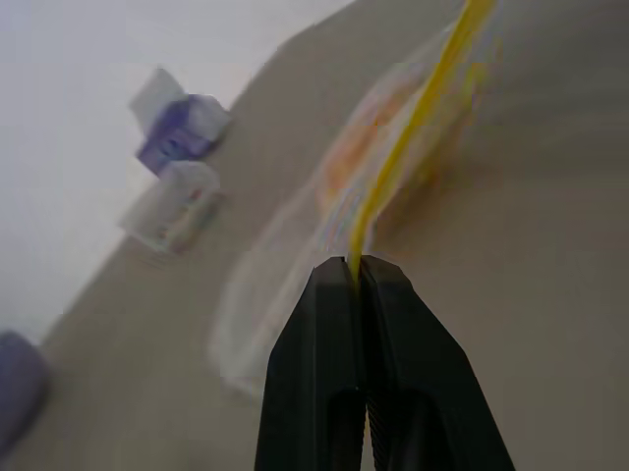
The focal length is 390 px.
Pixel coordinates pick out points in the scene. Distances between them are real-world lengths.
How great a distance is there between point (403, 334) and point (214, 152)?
0.55m

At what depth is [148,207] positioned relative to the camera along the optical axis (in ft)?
1.61

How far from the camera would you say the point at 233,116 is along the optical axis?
638mm

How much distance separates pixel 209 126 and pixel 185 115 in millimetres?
38

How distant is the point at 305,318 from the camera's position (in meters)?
0.07

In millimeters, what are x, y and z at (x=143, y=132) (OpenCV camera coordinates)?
(-274, -170, 627)

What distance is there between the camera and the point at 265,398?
6.0cm

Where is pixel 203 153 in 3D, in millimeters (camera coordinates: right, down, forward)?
(-169, -130, 599)

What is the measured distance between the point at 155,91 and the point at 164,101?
2.2cm

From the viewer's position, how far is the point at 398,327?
0.07 meters

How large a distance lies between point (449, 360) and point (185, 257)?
368mm

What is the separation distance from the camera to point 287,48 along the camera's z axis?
28.15 inches

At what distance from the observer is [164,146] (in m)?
0.60

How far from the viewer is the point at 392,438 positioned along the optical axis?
0.07 metres

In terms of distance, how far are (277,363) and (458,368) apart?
29 millimetres

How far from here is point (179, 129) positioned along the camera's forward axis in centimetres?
59.0

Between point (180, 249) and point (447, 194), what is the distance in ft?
1.00

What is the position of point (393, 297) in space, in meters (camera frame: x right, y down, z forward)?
(0.015, 0.011, 0.074)
